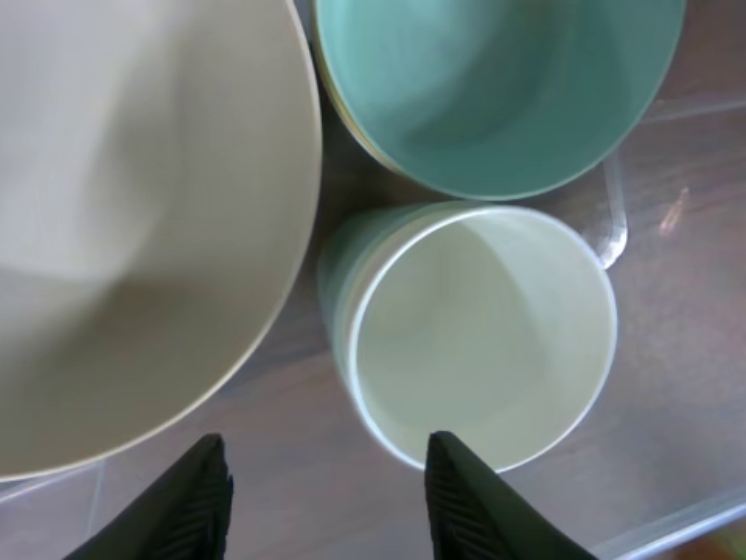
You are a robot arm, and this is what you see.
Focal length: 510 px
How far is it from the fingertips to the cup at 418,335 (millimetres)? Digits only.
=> 143
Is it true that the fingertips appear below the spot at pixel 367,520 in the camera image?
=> no
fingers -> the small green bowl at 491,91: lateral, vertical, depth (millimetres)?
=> right by 65 / up by 52 / forward by 145
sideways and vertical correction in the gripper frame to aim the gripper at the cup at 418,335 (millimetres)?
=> right by 40 / down by 52
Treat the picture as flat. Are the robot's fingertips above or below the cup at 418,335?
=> below
